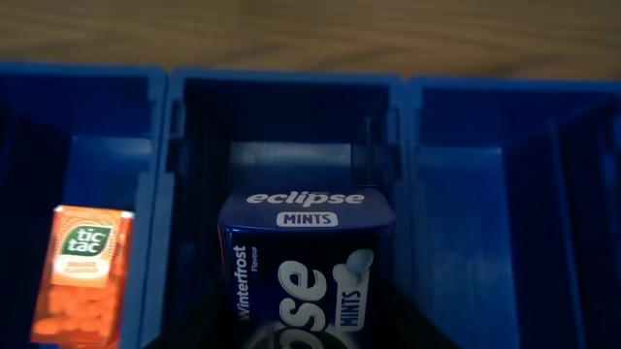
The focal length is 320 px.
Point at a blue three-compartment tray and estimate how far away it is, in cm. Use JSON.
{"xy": [488, 154], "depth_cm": 21.1}
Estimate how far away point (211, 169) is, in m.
0.17
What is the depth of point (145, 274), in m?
0.12
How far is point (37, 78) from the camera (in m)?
0.13
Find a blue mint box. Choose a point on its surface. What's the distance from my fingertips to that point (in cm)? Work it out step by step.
Where the fingertips would meet: at (309, 275), depth ≈ 9.9 cm
Blue mint box: at (305, 238), depth ≈ 7.0 cm
Ahead = object depth − fingertip depth = 7.0 − 9.9 = -2.9 cm
Right of the fingertips ≈ -0.1 cm
Down from the fingertips ≈ -1.7 cm
Total distance = √(ahead² + right² + down²) = √((-2.9)² + (-0.1)² + (-1.7)²) = 3.4 cm
